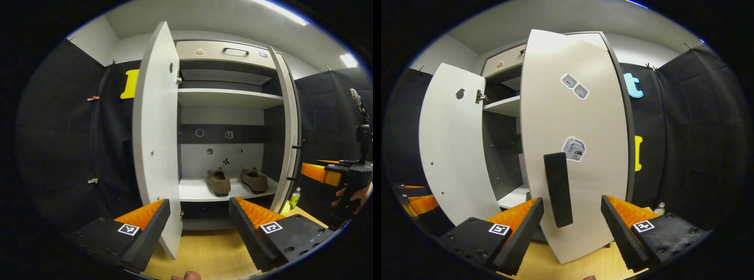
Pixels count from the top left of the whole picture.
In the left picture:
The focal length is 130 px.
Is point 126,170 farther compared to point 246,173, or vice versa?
point 126,170

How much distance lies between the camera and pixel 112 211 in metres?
0.812

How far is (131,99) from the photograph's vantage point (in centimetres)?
87.7

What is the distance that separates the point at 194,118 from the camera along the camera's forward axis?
67.2cm

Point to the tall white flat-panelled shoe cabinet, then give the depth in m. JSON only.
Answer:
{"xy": [229, 97], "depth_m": 0.461}

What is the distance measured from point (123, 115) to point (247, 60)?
909 mm

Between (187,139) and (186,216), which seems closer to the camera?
(186,216)

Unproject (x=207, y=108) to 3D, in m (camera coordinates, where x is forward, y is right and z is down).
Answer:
(0.664, 0.118, -0.196)

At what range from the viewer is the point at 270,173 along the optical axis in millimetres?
539

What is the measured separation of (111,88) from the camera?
83.7cm

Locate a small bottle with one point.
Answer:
(294,196)

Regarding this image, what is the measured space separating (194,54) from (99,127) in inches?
34.87

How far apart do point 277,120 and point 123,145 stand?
103.0 centimetres

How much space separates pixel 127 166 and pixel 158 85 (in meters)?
0.879

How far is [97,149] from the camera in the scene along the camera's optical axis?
80.4 centimetres

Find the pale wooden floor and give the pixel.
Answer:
(206, 253)

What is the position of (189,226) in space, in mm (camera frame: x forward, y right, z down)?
(429, 3, 436)

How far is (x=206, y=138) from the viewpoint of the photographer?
673 mm

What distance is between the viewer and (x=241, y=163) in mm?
667

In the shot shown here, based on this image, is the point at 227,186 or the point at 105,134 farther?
the point at 105,134
